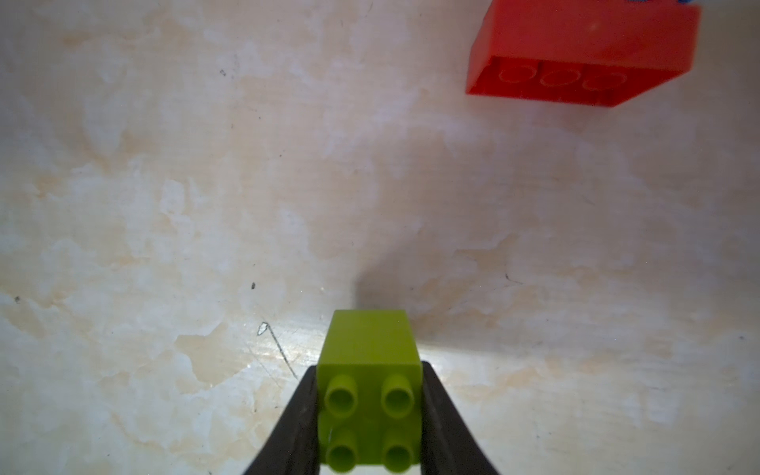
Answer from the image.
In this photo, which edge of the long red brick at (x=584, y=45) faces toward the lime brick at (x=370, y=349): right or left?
Left

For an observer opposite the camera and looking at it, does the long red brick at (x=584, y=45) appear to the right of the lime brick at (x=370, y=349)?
No

